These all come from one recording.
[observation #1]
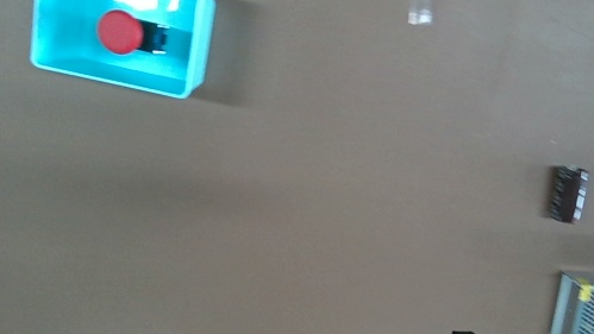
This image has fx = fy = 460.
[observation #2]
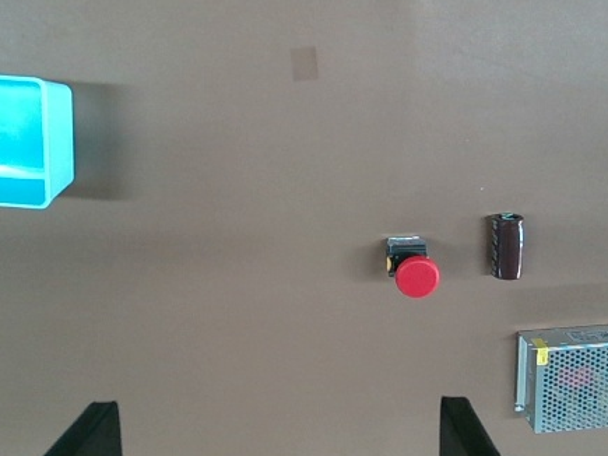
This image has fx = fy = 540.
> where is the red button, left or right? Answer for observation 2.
right
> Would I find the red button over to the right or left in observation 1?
left
